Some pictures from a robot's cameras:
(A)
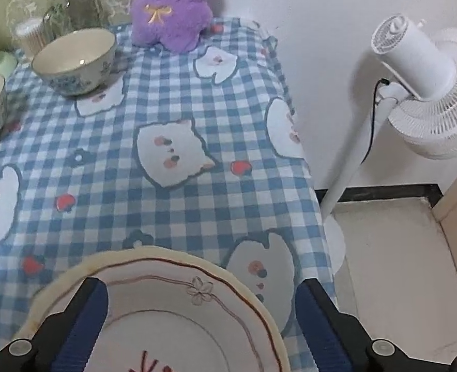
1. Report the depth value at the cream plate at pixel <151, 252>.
23.5 cm.
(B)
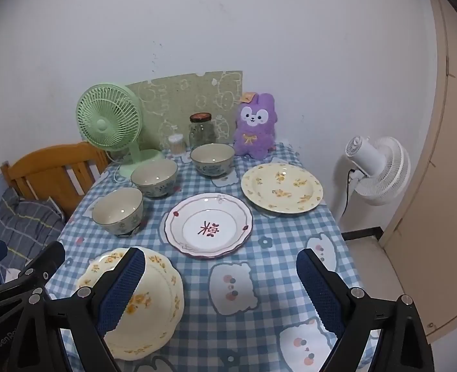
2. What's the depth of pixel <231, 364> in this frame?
19.6 cm.
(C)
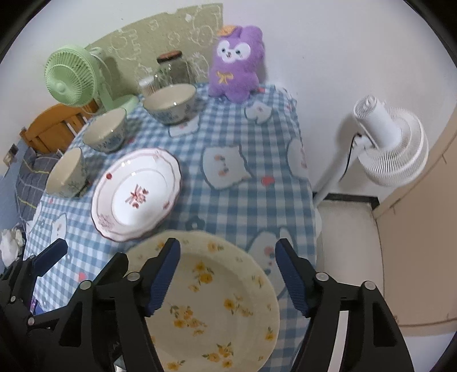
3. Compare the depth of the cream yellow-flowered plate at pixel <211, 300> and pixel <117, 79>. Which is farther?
Pixel <117, 79>.
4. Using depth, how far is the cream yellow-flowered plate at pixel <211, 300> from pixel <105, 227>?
19.2 cm.
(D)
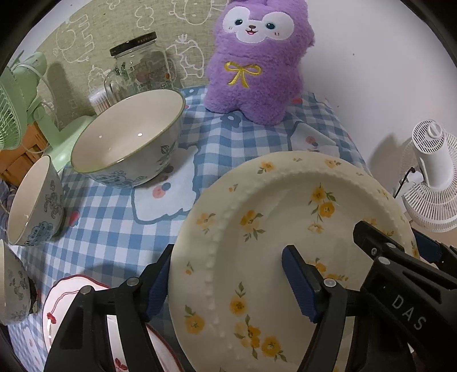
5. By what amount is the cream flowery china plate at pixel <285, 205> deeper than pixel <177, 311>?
5.5 cm.
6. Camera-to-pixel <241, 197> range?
11.5 cm.
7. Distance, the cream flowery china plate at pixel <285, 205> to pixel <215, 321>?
9.6 cm.
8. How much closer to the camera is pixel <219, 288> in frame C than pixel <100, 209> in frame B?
19.9 cm.
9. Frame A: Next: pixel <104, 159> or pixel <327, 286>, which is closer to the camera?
Pixel <327, 286>.
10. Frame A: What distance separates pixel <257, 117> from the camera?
38.7 cm.
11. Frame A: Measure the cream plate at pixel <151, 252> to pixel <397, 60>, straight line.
49.1 cm.
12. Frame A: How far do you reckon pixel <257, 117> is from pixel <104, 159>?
19.0 cm.
